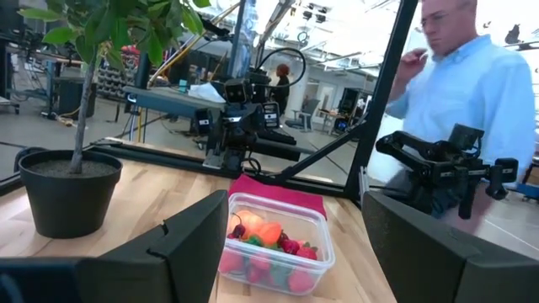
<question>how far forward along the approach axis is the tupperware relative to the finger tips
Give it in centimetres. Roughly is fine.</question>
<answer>20 centimeters</answer>
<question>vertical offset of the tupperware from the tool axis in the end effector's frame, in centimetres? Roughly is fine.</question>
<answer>Down by 23 centimeters</answer>
